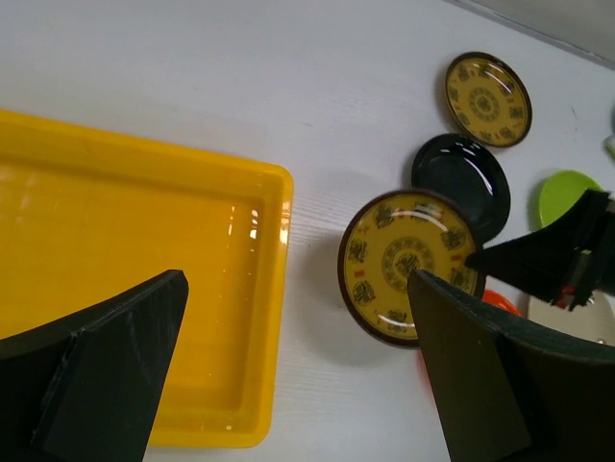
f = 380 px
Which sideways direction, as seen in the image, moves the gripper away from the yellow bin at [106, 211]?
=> right
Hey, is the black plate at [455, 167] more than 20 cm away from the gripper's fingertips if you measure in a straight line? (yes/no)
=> yes
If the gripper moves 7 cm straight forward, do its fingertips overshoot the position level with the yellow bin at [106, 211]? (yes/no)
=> no
